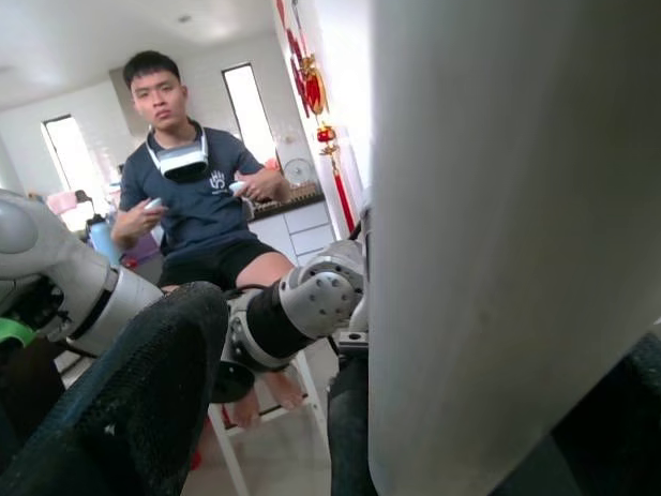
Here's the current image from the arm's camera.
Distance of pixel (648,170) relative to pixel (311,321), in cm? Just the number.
28.6
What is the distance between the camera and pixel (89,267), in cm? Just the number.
29.6
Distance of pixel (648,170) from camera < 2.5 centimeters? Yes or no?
No
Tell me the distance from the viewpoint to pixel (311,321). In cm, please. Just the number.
31.6
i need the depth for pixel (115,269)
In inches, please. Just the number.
12.7
